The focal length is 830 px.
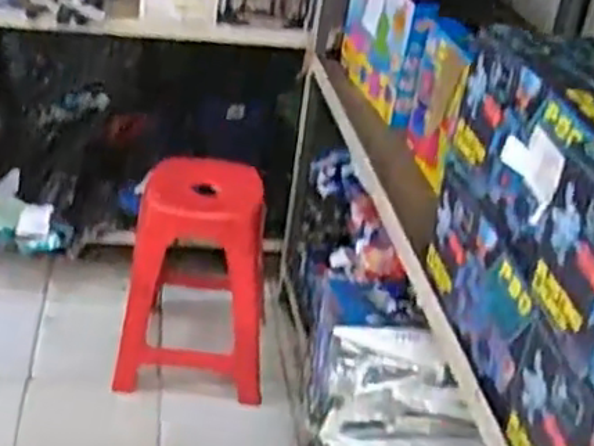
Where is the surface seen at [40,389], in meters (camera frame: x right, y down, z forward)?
(-0.561, 0.366, 1.793)

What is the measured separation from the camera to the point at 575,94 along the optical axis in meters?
0.83

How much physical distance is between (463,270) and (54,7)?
3.947ft

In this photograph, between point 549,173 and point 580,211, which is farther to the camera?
point 549,173

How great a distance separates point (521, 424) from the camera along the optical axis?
85.4 centimetres

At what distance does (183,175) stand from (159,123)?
72.9 cm

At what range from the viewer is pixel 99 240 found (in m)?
2.04

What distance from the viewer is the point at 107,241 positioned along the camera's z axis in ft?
6.72

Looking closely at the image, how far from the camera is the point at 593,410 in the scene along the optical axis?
722 mm

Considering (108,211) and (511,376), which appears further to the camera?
(108,211)

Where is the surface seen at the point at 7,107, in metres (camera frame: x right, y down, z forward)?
(-0.804, -0.321, 2.269)

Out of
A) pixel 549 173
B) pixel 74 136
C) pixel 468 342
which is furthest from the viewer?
pixel 74 136

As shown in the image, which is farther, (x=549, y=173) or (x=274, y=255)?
(x=274, y=255)

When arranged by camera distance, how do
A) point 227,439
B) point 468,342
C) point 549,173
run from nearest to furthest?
1. point 549,173
2. point 468,342
3. point 227,439

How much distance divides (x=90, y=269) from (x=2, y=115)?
517 mm

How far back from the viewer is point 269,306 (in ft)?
6.83

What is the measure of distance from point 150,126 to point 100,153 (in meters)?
0.17

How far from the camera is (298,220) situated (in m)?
2.03

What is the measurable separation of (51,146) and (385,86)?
1110 millimetres

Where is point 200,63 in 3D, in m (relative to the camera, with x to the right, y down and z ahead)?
(-0.278, -0.458, 2.361)

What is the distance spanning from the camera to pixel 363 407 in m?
1.46

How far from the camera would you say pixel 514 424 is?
87.2 cm

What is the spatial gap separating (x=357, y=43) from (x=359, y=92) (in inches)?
3.90
